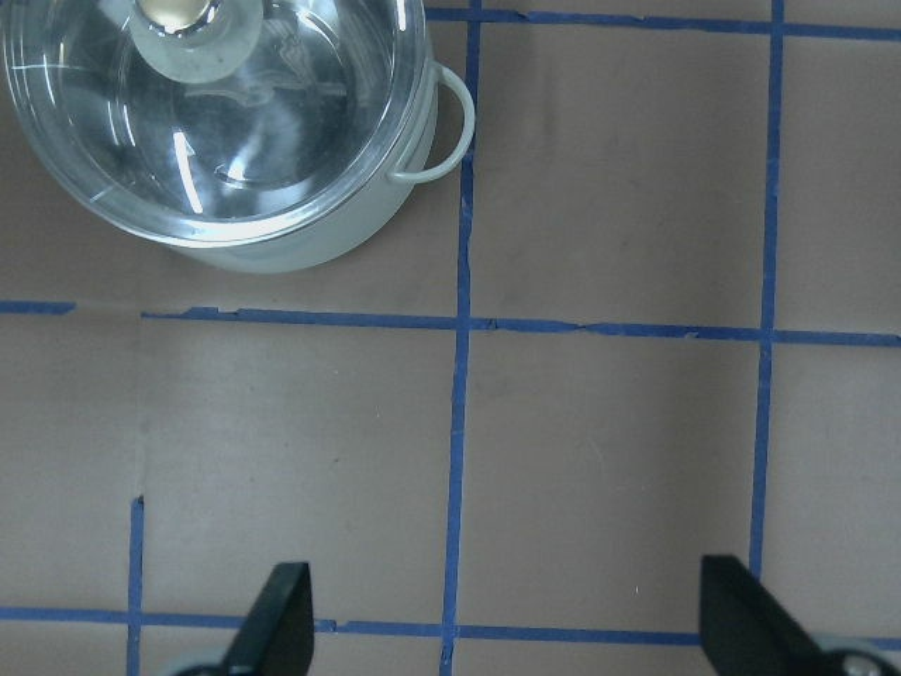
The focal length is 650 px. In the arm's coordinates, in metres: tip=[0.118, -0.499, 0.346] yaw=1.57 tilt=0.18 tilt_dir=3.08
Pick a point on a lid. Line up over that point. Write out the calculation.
Lid: pixel (213, 113)
Going straight down, the gripper lands at: (467, 442)
Offset right in the picture ≈ -0.169 m
Offset up in the picture ≈ 0.234 m
Picture right, in the arm's axes = (cos(yaw), sin(yaw)) = (cos(1.57), sin(1.57)) = (0.001, 1.000)
Picture up, in the arm's axes = (-sin(yaw), cos(yaw)) = (-1.000, 0.001)
Move = offset right * picture right + offset up * picture up = -0.169 * (0.001, 1.000) + 0.234 * (-1.000, 0.001) = (-0.234, -0.169) m
New position = tip + move = (0.118, -0.499) + (-0.234, -0.169) = (-0.116, -0.668) m
Distance to move = sqrt((-0.234)^2 + (-0.169)^2) = 0.289 m
Already lined up (within 0.02 m)? 0.289 >= 0.02, so no
